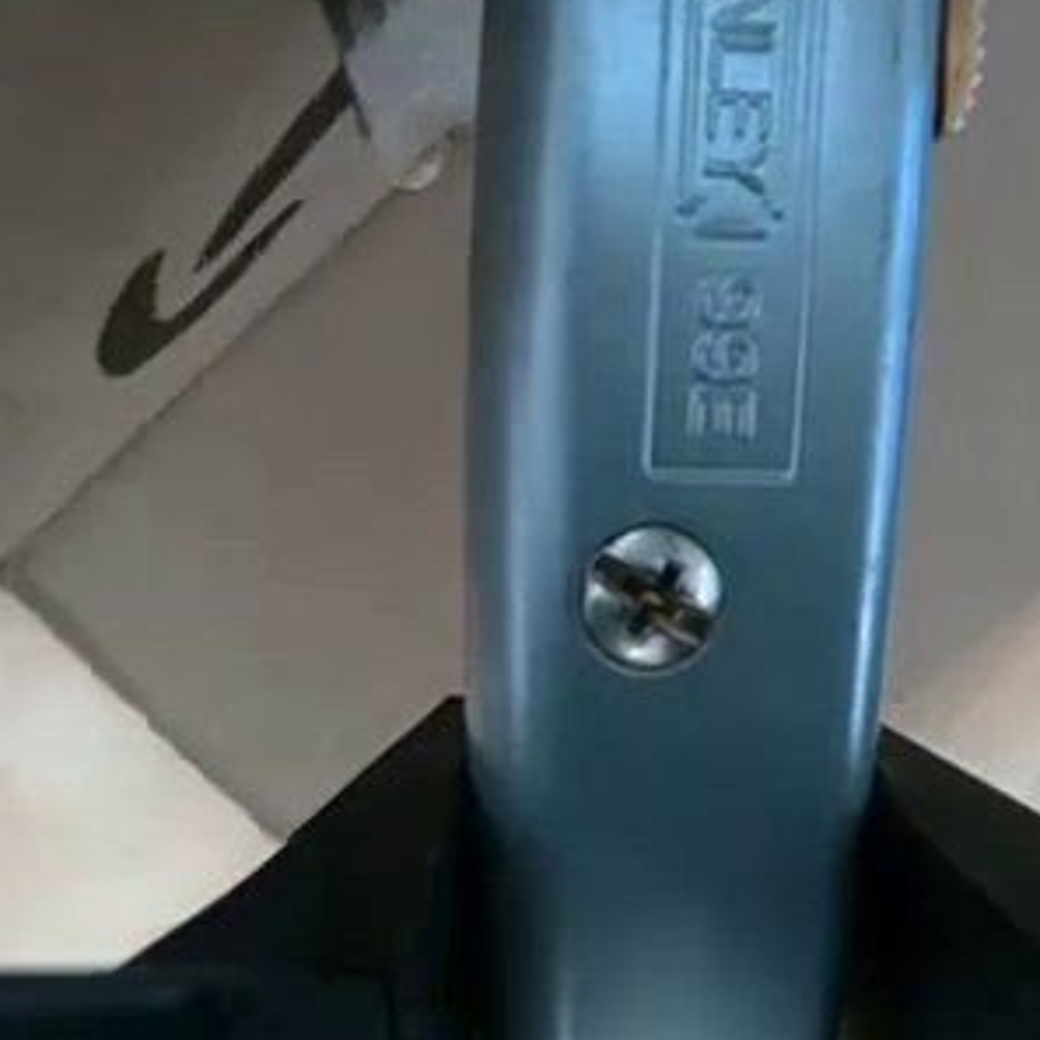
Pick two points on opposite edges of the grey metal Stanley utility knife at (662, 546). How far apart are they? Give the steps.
Real span ≈ 2.8 cm
Edge pixels: (471, 540), (891, 554)
Span in the image = √((891 − 471)² + (554 − 540)²) = 420 px
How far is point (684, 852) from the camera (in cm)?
7.7
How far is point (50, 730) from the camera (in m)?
0.191
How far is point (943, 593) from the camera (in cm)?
21.0
